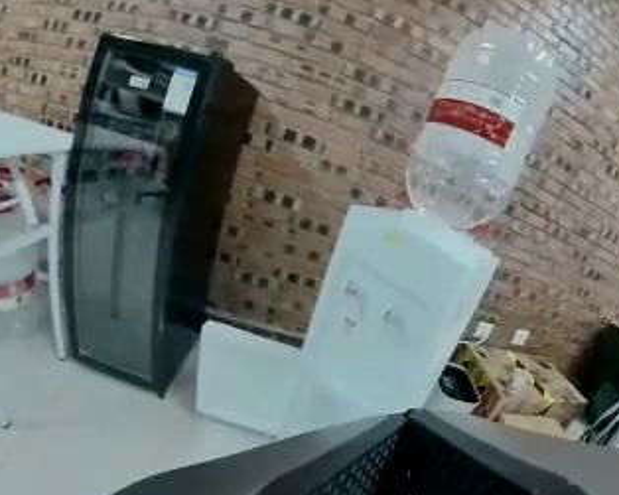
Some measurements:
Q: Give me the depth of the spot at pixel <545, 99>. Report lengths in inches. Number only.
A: 17.1
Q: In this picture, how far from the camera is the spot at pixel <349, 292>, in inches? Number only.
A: 25.0
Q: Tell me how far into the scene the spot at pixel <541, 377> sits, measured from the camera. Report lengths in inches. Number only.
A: 41.5
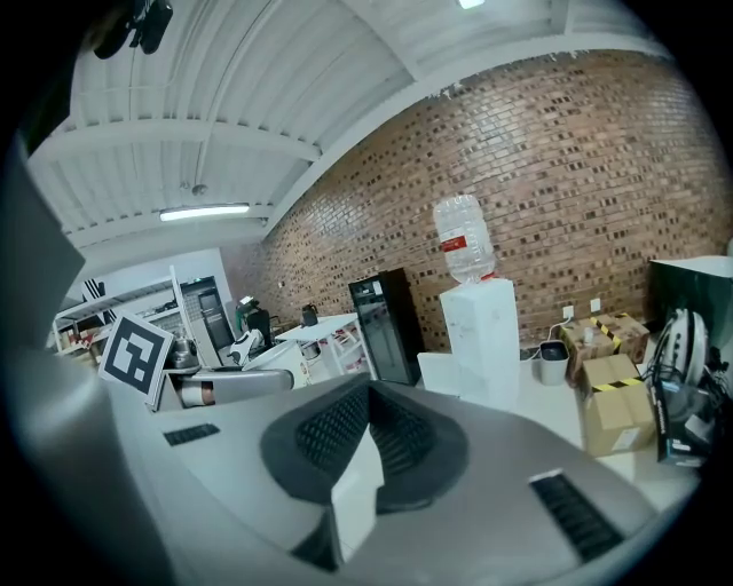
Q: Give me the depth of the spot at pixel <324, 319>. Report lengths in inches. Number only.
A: 69.4
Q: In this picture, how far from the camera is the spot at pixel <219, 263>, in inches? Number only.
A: 179.7
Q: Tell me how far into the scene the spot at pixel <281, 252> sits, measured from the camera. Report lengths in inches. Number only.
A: 112.2
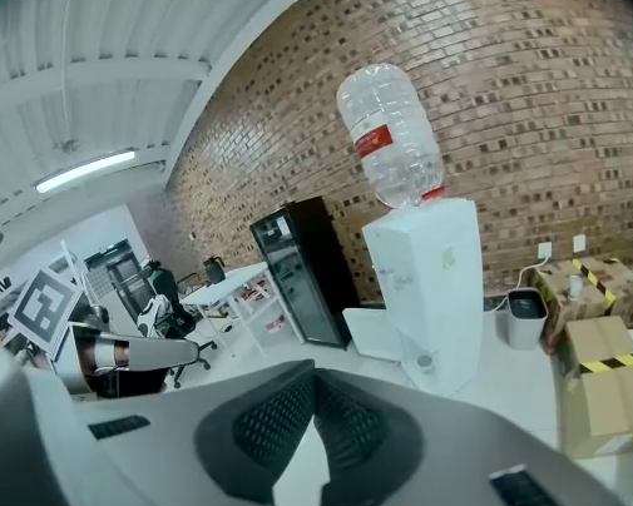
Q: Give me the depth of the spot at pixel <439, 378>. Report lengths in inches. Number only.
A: 22.5
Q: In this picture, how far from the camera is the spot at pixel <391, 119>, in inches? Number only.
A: 17.0
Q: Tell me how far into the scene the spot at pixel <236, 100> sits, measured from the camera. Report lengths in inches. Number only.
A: 51.6
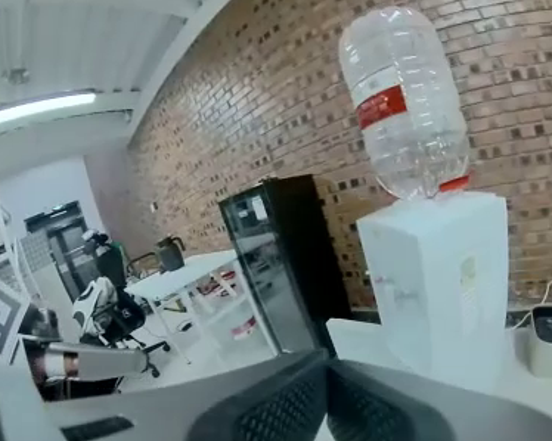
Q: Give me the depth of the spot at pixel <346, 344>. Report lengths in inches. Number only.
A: 32.6
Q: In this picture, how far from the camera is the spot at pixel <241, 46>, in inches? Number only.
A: 51.5
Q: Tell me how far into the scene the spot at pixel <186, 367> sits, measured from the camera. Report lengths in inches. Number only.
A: 58.9
